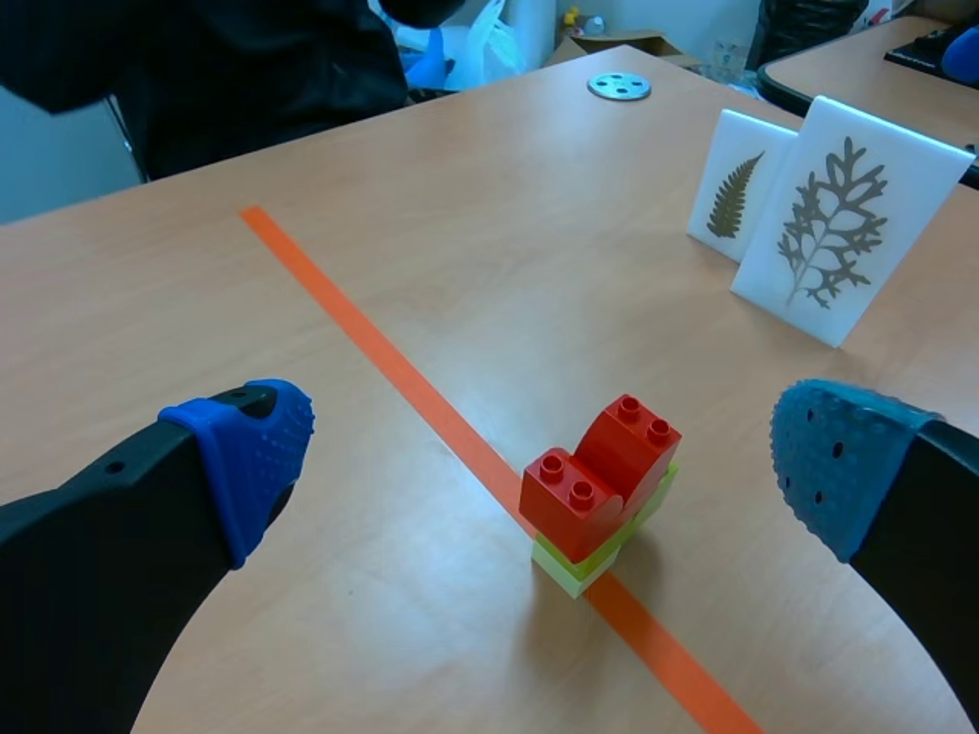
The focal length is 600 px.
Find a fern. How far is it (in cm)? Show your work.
Position in the image: (728, 202)
Edges: (720, 236), (743, 162)
Size in pixels = √((743 - 720)² + (236 - 162)²) = 77 px
True size ≈ 5.8 cm
Distance = focal length × true size / size in pixels = 600 × 5.8 / 77 = 45.2 cm
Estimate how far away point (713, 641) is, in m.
0.285
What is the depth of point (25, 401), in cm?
36.8
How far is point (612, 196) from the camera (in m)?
0.527
